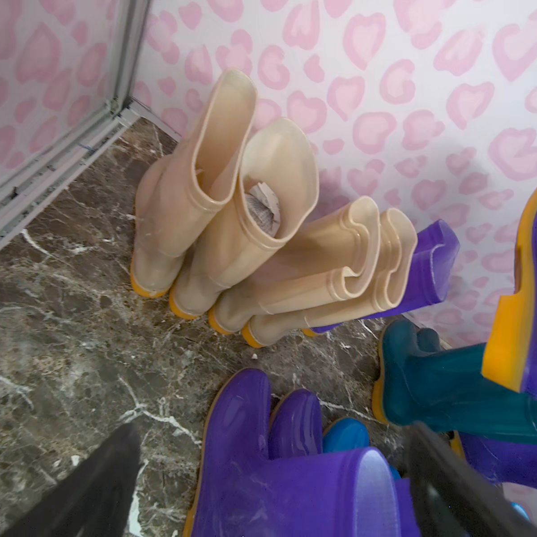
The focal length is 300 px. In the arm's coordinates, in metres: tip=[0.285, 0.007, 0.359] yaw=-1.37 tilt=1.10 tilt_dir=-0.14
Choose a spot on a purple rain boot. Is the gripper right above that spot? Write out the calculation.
Purple rain boot: at (321, 495)
Spot straight below the gripper: (102, 449)
Offset right in the image ≈ 0.118 m
Offset up in the image ≈ -0.028 m
Image right, in the arm's axes = (cos(yaw), sin(yaw)) = (cos(-1.37), sin(-1.37)) = (0.199, -0.980)
Image up, in the arm's axes = (-sin(yaw), cos(yaw)) = (0.980, 0.199)
Move = offset right × image right + offset up × image up = 0.118 × (0.199, -0.980) + (-0.028) × (0.980, 0.199) = (-0.004, -0.121) m
New position = tip + move = (0.285, 0.007) + (-0.004, -0.121) = (0.281, -0.114) m
Length of the move = √((-0.004)² + (-0.121)²) = 0.121 m
Lined up (within 0.02 m)? 0.121 ≥ 0.02, so no
